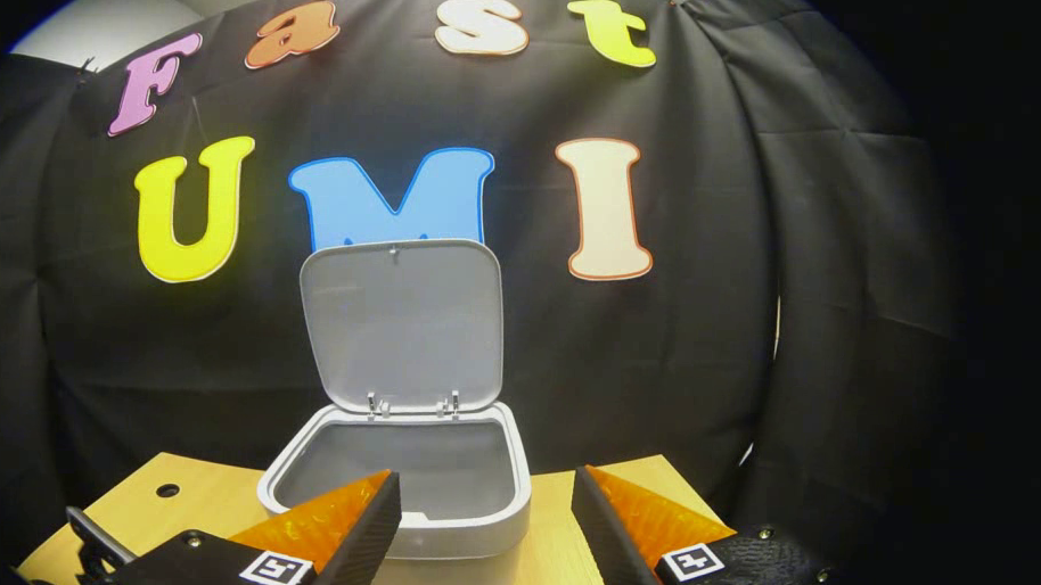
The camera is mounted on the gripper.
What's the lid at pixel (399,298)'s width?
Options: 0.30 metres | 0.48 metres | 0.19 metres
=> 0.19 metres
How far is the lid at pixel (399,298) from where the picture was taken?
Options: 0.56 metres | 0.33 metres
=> 0.33 metres
